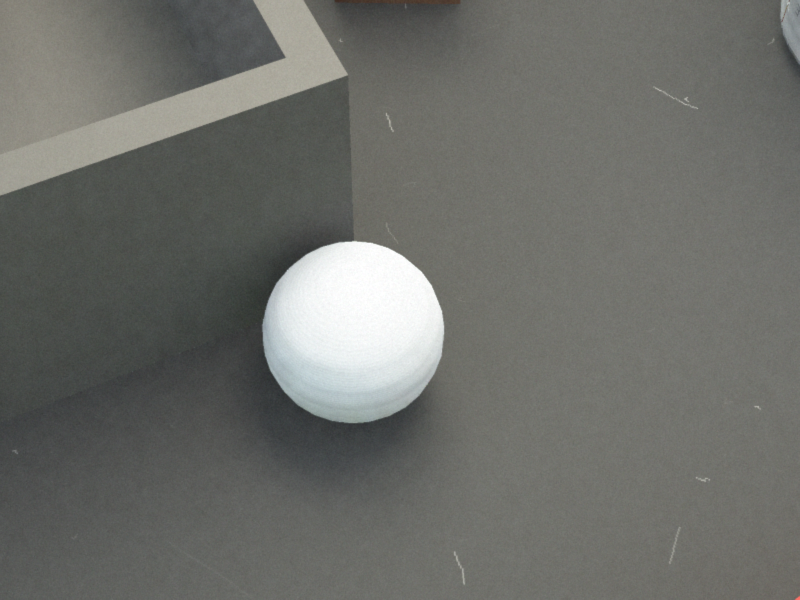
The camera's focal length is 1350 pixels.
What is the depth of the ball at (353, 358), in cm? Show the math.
Physical size ~ 3.9 cm
Edges: (353, 242), (353, 422)
Size in the image = 422 - 242 = 180 px
Distance = focal length * physical size / size in the image = 1350 * 3.9 / 180 = 29.2 cm
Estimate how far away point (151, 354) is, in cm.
31.3
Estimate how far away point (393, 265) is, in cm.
28.7
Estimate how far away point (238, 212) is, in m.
0.285
